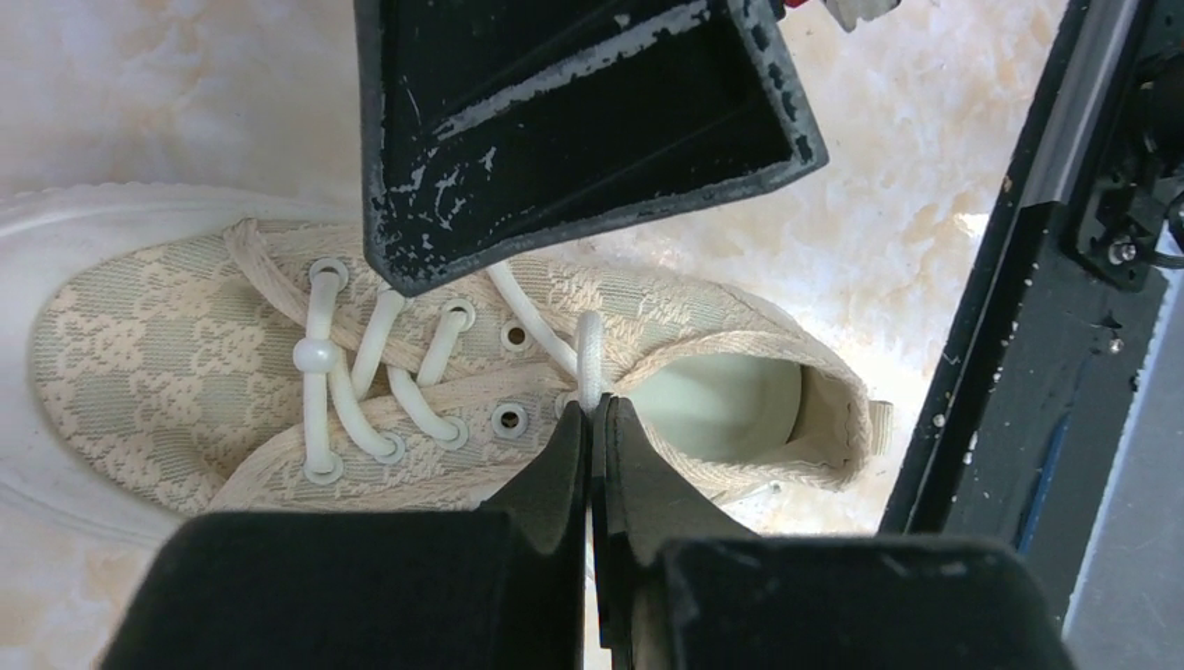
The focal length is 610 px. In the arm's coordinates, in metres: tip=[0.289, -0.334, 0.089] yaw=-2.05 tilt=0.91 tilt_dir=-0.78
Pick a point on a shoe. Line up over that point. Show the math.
Shoe: at (203, 341)
Going straight down, the gripper lands at: (529, 386)
Gap right in the image ≈ -0.090 m
Gap up in the image ≈ 0.017 m
Image right, in the arm's axes = (cos(yaw), sin(yaw)) = (cos(-2.05), sin(-2.05)) = (-0.461, -0.887)
Image up, in the arm's axes = (-sin(yaw), cos(yaw)) = (0.887, -0.461)
Move = gap right × image right + gap up × image up = -0.090 × (-0.461, -0.887) + 0.017 × (0.887, -0.461) = (0.057, 0.072) m
Goal = tip + move = (0.289, -0.334) + (0.057, 0.072) = (0.346, -0.262) m
Length of the move = √(0.057² + 0.072²) = 0.092 m
Lined up before the move (within 0.02 m)? 0.092 ≥ 0.02, so no
